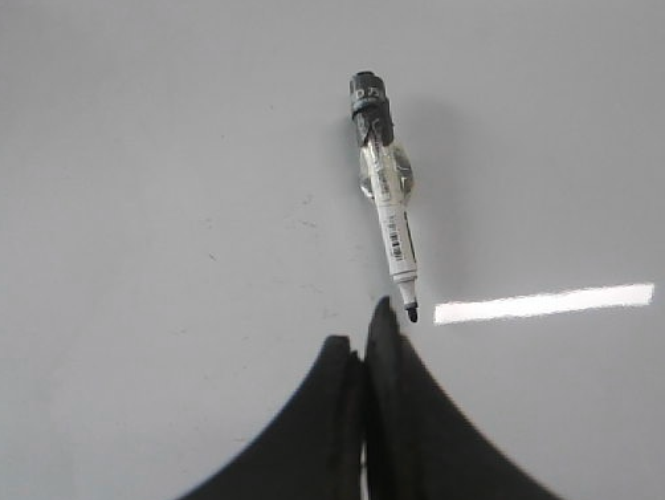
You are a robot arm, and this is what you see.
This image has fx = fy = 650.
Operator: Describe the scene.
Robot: A white and black marker with an exposed dark tip is seen against a pale, smooth surface with faint dark specks. Something clear and shiny is around the middle of the marker, and a bright strip of light shows to its right. Dark, pointed gripper fingers reach in from the bottom.
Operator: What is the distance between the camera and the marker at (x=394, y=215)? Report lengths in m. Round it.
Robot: Around 0.34m.
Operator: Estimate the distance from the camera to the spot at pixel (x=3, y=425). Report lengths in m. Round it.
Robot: Around 0.36m.
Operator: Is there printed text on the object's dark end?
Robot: Yes, there is some light lettering on its dark end.
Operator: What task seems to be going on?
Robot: Possibly picking up a marker
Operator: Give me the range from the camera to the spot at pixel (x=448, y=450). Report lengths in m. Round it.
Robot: Around 0.08m.
